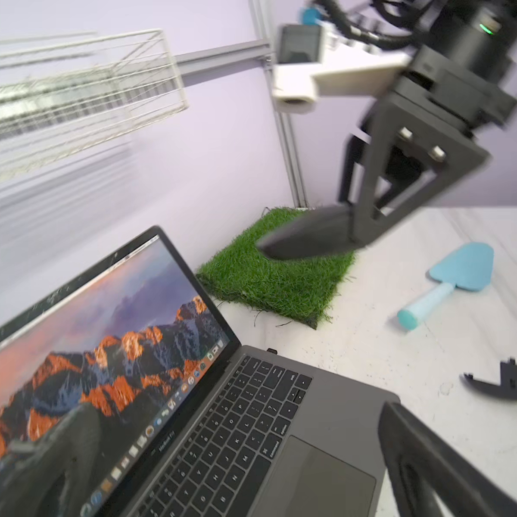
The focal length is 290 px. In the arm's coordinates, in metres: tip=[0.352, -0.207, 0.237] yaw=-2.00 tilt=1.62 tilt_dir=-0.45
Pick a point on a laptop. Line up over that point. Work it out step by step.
Laptop: pixel (216, 428)
Where the gripper would land: below the picture
Gap right in the picture ~ -0.098 m
Gap up in the picture ~ 0.161 m
Picture right, in the arm's axes = (cos(yaw), sin(yaw)) = (cos(-2.00), sin(-2.00)) = (-0.416, -0.909)
Picture up, in the arm's axes = (-sin(yaw), cos(yaw)) = (0.909, -0.416)
Move = gap right * picture right + gap up * picture up = -0.098 * (-0.416, -0.909) + 0.161 * (0.909, -0.416) = (0.187, 0.022) m
New position = tip + move = (0.352, -0.207) + (0.187, 0.022) = (0.539, -0.185) m
Length of the move = sqrt(0.187**2 + 0.022**2) = 0.188 m
Lined up before the move (within 0.02 m)? 0.188 >= 0.02, so no
